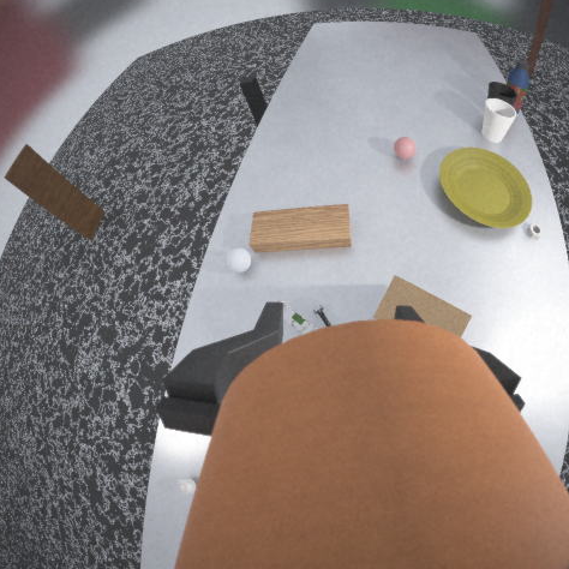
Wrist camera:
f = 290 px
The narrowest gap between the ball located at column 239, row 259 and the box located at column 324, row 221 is 9 mm.
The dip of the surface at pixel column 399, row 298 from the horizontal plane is 19 deg.
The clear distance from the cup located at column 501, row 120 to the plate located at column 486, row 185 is 62 mm.
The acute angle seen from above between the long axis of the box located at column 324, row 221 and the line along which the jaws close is 0 deg.
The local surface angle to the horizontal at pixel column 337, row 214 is 0 deg.
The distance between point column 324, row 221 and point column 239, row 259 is 144 mm.
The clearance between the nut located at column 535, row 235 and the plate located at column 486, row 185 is 16 mm.
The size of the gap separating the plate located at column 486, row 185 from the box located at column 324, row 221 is 166 mm.
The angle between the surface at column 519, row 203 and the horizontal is 29 deg.
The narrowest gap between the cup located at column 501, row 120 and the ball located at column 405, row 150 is 182 mm.
